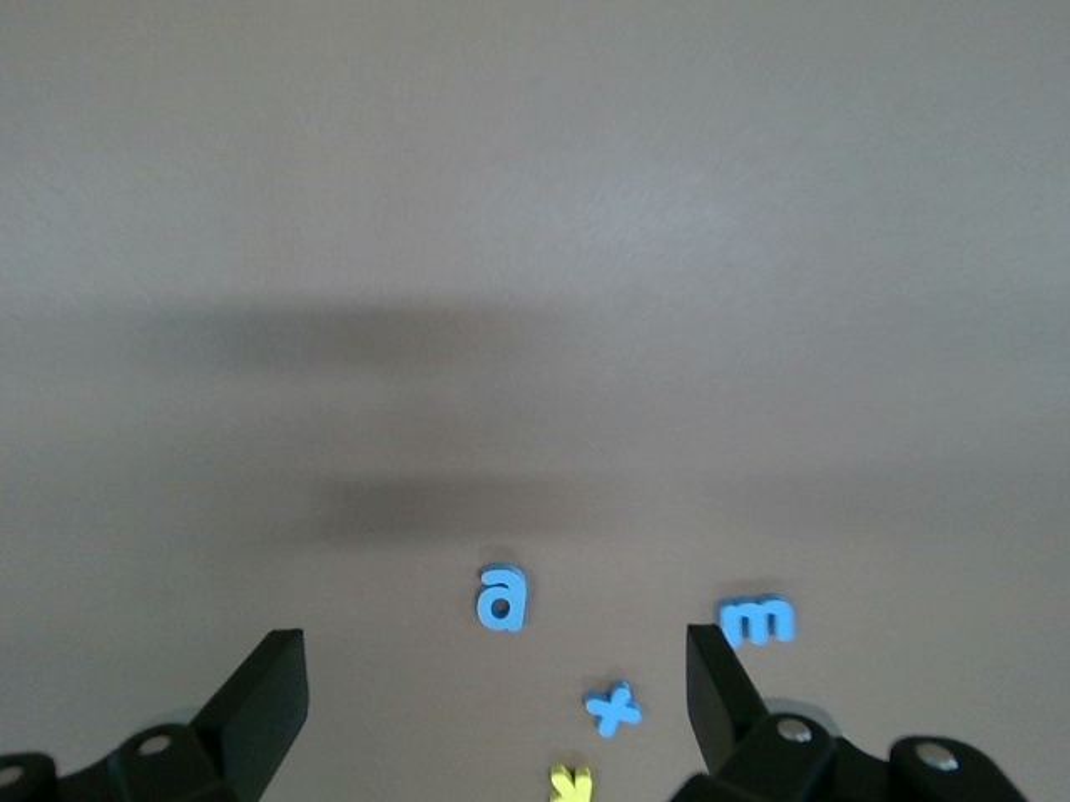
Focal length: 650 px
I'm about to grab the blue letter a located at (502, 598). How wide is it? The width across the blue letter a located at (502, 598) works out to 24 millimeters.
